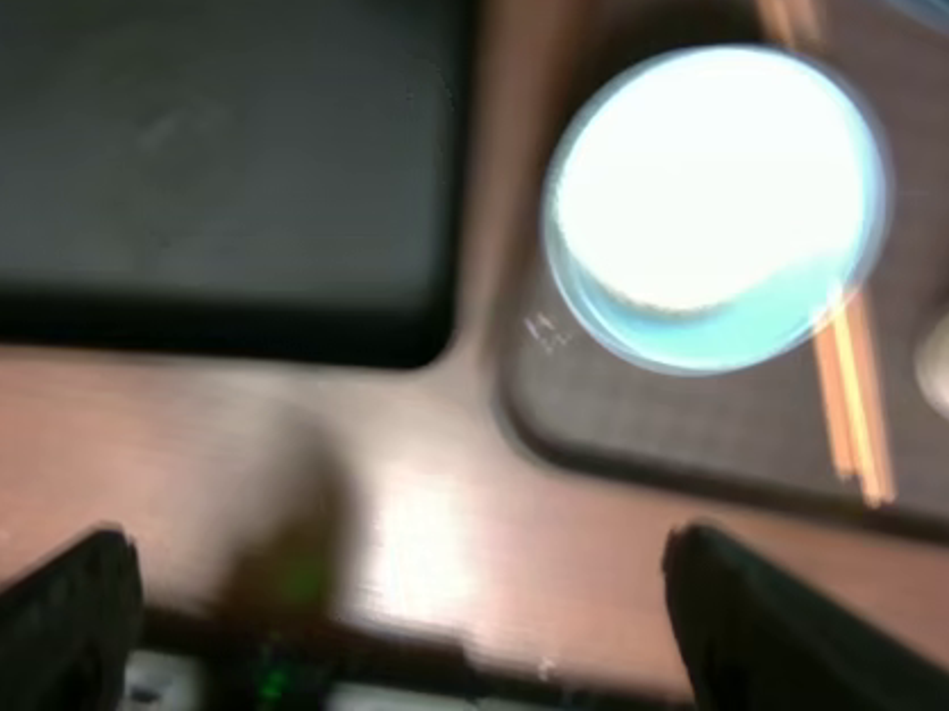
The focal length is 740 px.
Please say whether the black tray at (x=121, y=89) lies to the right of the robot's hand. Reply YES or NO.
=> NO
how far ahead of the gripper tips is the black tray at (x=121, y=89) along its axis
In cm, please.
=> 24.7
